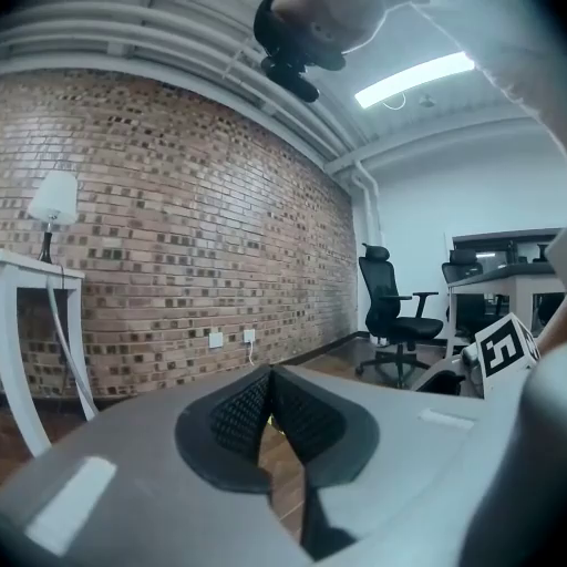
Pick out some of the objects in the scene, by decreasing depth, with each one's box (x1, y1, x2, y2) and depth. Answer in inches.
- black office chair: [355, 244, 443, 388], 46.7 in
- white wall socket: [208, 332, 224, 348], 39.8 in

